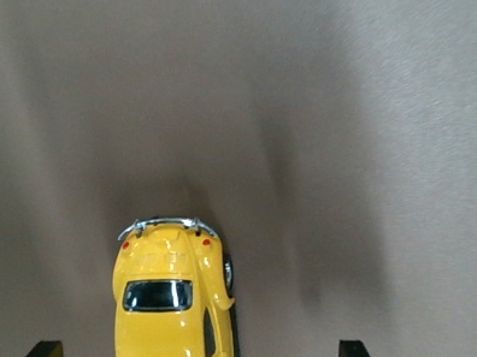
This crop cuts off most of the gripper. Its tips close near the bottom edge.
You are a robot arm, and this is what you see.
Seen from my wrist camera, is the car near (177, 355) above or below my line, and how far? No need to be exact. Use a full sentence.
To bring the jaws onto the car near (177, 355) vertically in the wrist view, the gripper should travel 4 mm down.

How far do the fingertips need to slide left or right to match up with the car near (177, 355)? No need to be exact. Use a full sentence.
Taken left-right from the claw, the car near (177, 355) is located 9 mm to the left.

